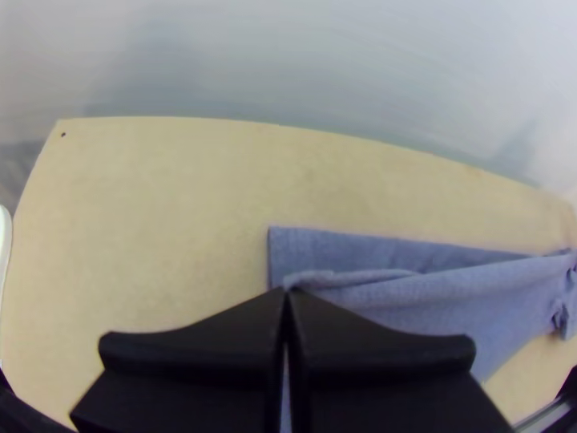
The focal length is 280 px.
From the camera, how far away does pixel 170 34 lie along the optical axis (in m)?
0.285

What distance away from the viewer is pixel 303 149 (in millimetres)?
292

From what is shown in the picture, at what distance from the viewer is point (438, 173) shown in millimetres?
338

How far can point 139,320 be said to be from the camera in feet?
0.572

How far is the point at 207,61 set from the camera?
0.334 meters

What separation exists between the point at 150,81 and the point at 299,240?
1.090 feet

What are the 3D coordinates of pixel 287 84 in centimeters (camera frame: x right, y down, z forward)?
(-0.1, -19.8, 38.2)

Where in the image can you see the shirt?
(417, 292)

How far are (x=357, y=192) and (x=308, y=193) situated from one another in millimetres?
56

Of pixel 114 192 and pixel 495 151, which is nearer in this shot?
pixel 114 192

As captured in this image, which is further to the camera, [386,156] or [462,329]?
[386,156]

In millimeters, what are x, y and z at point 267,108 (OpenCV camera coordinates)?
(-34, -172, 418)

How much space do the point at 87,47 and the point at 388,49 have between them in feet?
1.437

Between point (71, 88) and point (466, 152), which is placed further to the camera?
point (466, 152)

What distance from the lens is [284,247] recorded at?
8.89 inches

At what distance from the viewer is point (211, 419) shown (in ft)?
0.103

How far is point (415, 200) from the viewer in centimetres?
29.8

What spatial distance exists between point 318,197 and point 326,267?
73mm
